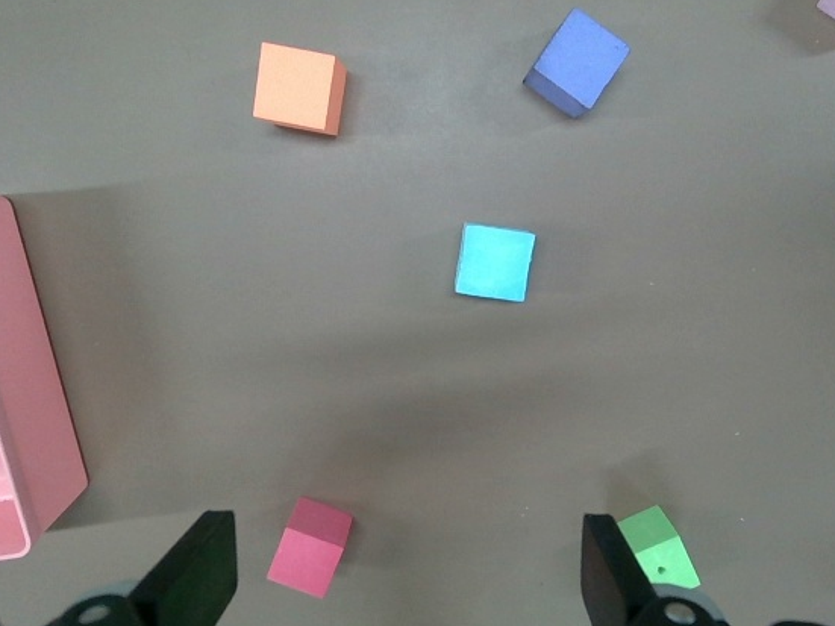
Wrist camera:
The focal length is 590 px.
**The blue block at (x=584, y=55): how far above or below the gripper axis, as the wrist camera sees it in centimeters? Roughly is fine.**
24 up

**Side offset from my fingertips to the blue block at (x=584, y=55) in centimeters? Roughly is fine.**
12 right

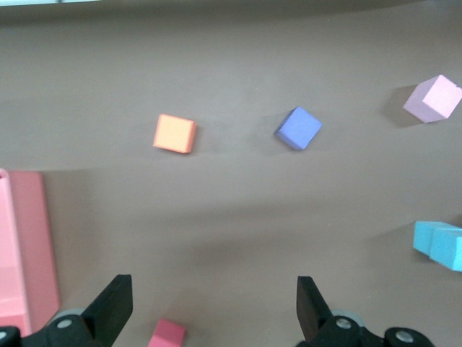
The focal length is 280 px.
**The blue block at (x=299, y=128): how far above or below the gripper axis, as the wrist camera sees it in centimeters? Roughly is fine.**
12 up

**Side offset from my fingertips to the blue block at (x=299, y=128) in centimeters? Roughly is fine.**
13 right

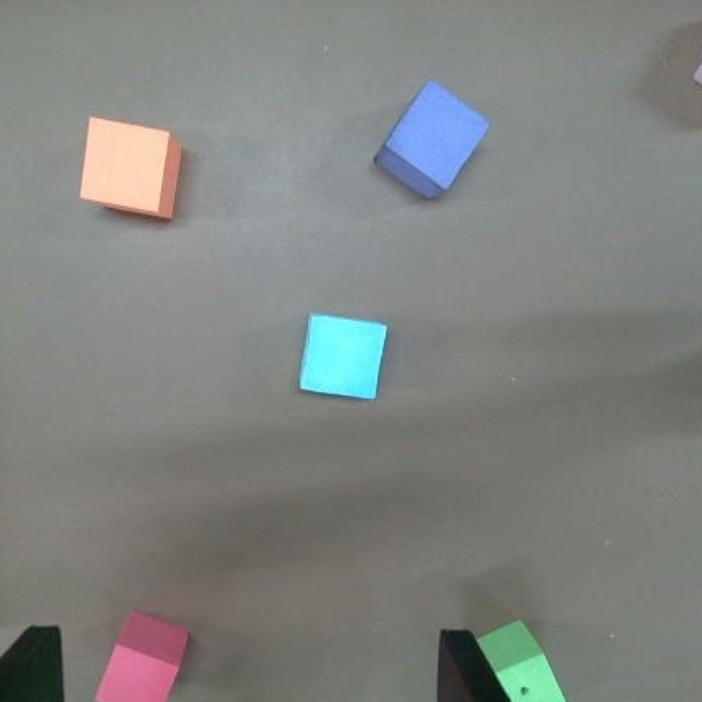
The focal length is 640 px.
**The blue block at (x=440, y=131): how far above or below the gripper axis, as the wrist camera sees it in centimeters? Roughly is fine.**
24 up

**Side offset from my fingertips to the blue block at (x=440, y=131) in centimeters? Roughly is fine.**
12 right

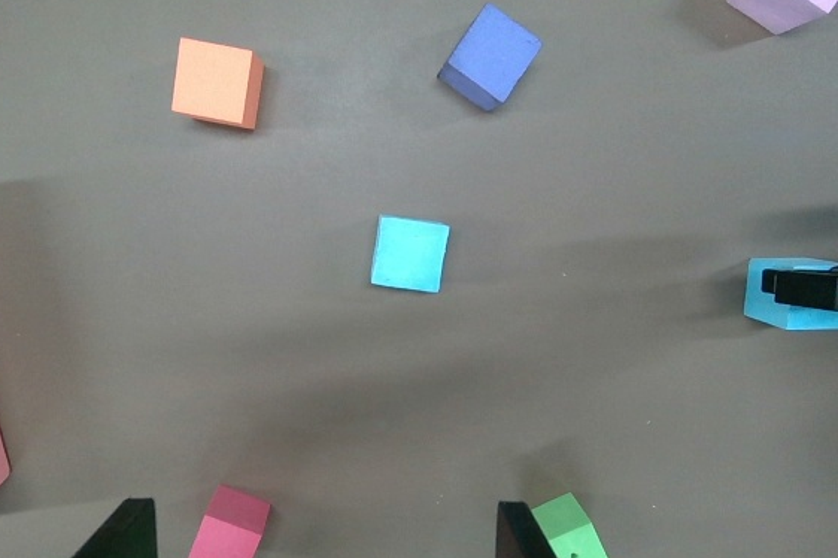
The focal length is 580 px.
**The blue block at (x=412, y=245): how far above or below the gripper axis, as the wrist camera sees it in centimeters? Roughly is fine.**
8 up

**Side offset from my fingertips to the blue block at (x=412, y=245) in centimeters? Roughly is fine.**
5 right

